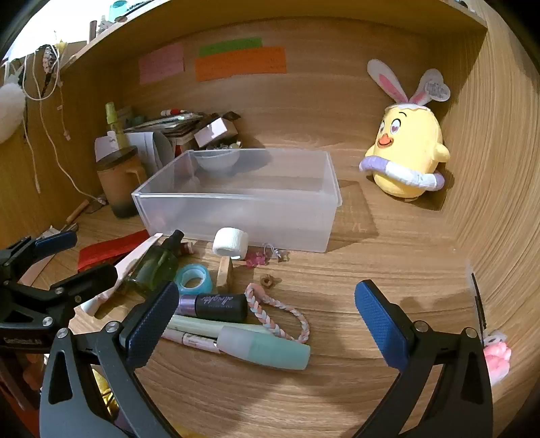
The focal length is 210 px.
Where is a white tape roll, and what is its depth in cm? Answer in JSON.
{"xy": [229, 241], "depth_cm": 21.9}
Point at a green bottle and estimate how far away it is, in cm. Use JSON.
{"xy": [158, 265], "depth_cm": 19.3}
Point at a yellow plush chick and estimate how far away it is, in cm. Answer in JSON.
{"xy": [409, 137], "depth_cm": 25.0}
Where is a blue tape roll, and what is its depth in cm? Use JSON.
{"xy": [192, 271], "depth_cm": 21.6}
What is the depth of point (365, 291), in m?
0.094
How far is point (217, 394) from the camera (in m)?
0.121
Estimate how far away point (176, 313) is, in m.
0.173
